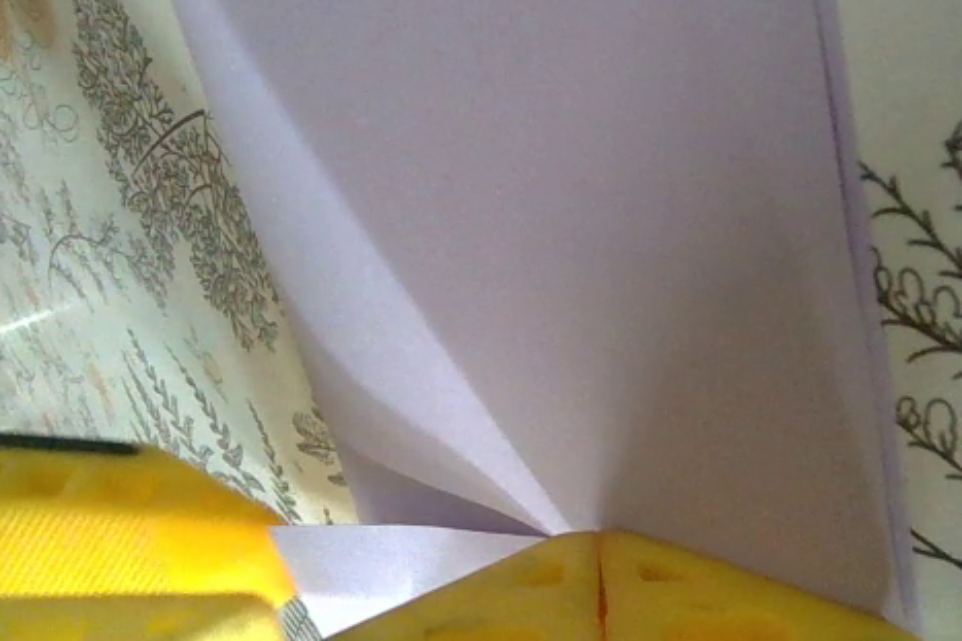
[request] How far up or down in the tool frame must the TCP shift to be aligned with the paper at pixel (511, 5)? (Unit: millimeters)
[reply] 62 millimeters up.
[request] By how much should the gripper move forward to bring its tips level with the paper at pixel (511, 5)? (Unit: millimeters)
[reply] 5 millimeters.
